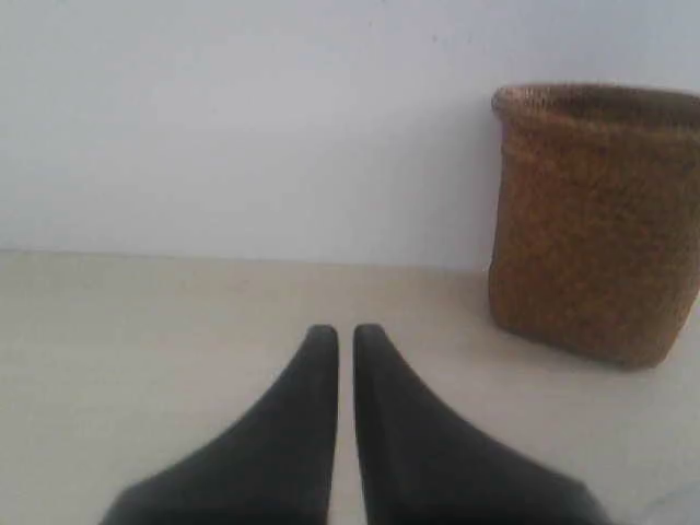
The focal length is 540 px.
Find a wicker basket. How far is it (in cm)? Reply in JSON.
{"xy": [596, 219], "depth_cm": 45.7}
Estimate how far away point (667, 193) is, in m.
0.425
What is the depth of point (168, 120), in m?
0.618
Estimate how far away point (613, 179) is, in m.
0.435
